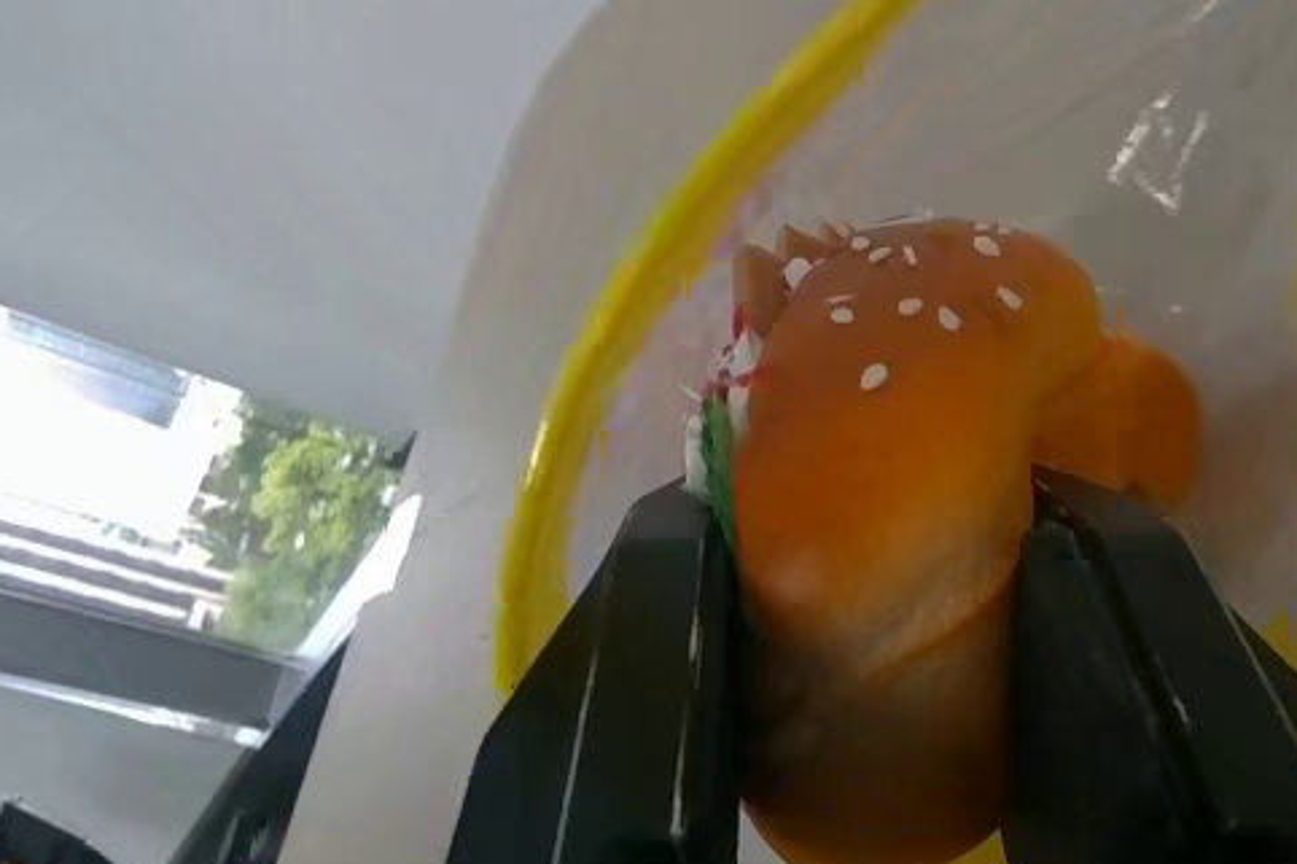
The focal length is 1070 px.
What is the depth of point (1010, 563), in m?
0.074
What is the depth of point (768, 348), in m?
0.082
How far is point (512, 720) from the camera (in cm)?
6.3
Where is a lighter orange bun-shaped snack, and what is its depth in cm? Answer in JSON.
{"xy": [913, 362], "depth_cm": 7.7}
